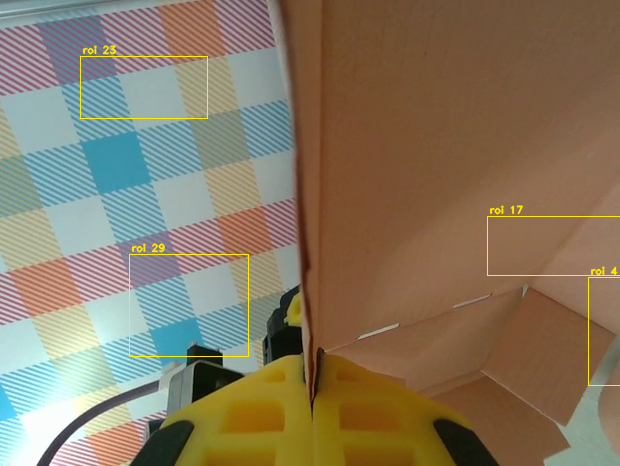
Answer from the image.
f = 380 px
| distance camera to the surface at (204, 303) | 721 mm |
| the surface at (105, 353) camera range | 694 mm |
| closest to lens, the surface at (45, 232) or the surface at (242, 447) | The surface at (242, 447) |
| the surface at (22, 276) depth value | 631 mm |
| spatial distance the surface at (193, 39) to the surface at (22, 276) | 486 mm |
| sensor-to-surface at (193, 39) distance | 618 mm |
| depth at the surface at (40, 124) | 590 mm |
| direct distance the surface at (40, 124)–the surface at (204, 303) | 398 mm |
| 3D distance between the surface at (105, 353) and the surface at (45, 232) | 241 mm |
